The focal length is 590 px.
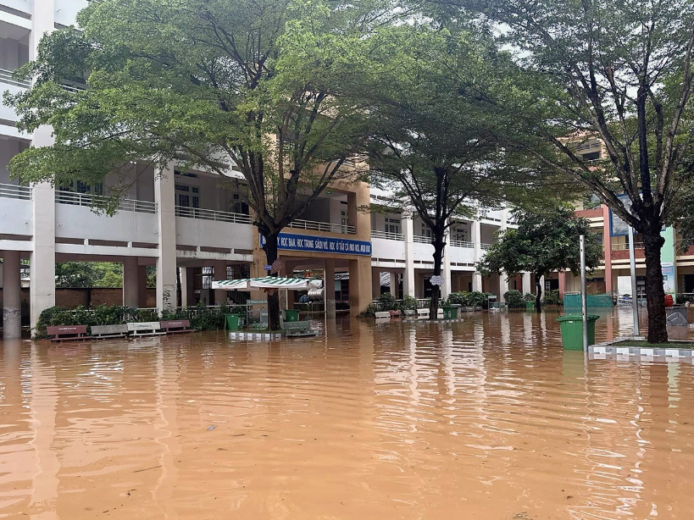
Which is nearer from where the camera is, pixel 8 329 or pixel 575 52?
pixel 575 52

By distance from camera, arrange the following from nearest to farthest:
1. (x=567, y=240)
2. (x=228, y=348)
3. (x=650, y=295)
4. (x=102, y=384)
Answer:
(x=102, y=384), (x=650, y=295), (x=228, y=348), (x=567, y=240)

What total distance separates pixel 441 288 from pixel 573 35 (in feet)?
93.8

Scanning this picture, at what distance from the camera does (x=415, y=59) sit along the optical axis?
46.9 ft

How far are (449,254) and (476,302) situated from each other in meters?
3.78

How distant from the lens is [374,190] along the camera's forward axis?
113 feet

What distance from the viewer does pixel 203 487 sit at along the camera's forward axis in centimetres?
463

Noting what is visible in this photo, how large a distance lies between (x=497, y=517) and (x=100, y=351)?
14.1 m

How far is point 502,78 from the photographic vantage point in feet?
44.6

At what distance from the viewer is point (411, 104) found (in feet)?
51.8

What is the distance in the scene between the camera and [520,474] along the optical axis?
4.73 metres

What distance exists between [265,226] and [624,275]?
39.5 metres

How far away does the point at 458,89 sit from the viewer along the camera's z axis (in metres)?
14.0

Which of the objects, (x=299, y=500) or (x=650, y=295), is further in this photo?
(x=650, y=295)

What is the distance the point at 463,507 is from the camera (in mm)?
4083

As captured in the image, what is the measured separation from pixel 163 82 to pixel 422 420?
1370 cm

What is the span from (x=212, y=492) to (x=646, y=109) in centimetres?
1621

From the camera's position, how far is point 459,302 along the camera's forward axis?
38.8 meters

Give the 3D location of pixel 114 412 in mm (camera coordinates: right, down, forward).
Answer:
(-2928, 1921, 7594)

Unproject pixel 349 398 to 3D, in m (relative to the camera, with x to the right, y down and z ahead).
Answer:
(0.04, 1.91, 8.20)

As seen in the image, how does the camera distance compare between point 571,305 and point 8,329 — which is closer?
point 8,329

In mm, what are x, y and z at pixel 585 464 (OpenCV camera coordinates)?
(1995, 1714, 4920)

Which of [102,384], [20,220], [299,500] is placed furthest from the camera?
[20,220]
